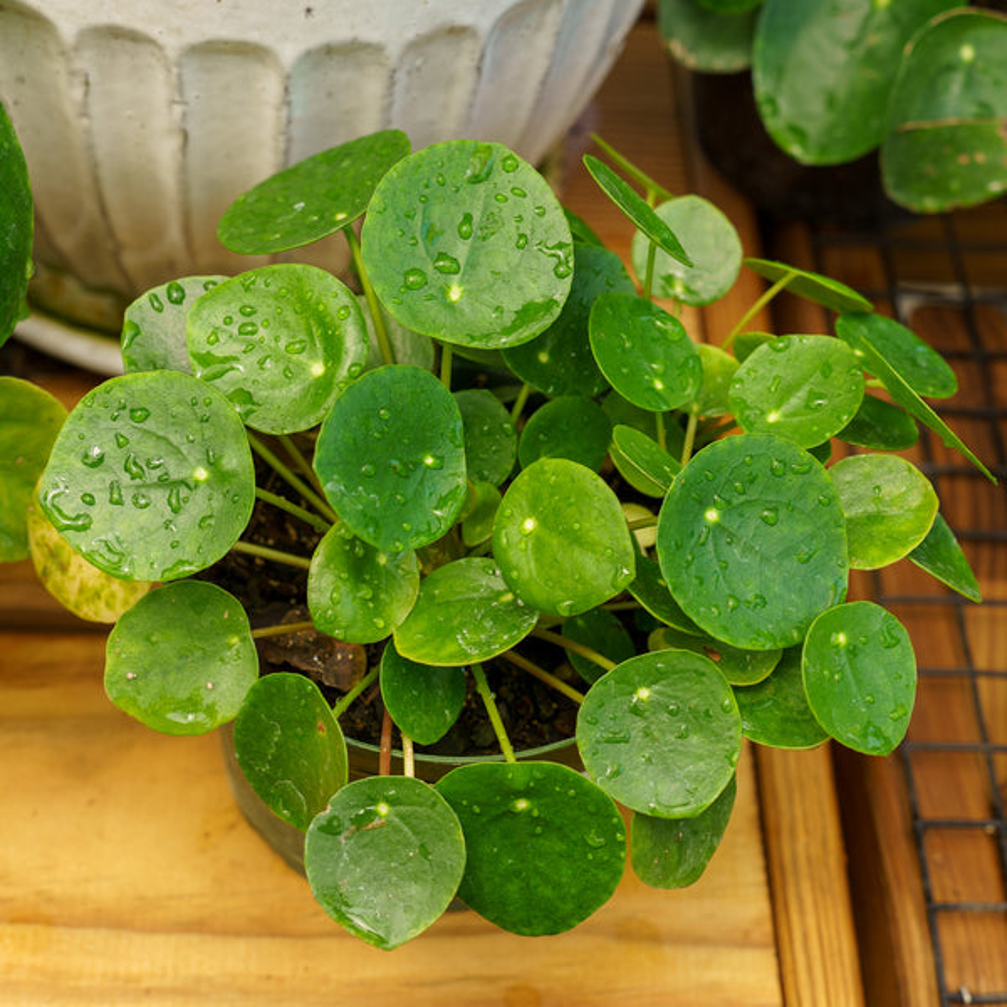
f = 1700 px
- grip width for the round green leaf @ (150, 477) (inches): 2.1
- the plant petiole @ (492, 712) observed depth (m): 0.476
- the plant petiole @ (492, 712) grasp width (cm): 0.3
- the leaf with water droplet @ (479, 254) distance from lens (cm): 45.5
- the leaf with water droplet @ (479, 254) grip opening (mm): 59
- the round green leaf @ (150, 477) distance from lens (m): 0.438
